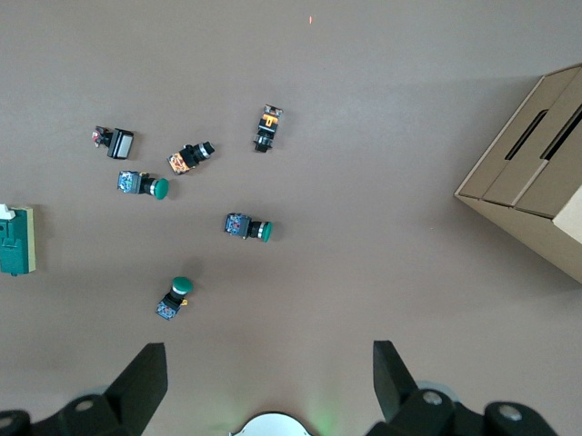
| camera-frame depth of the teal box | 62.8 cm |
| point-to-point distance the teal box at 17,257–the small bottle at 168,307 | 28.4 cm |
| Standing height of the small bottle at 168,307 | 3.3 cm |
